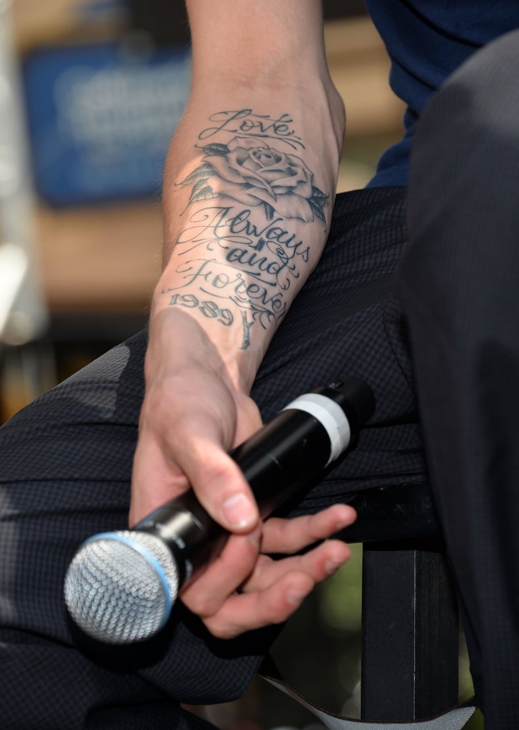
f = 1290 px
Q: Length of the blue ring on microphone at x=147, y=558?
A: Approx. 4.6 cm
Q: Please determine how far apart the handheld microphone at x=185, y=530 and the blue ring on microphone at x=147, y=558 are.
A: Approx. 2.8 cm
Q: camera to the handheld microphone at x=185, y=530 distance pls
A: Approx. 64.2 cm
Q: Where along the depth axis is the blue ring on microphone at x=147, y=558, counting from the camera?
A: Approx. 62.2 cm
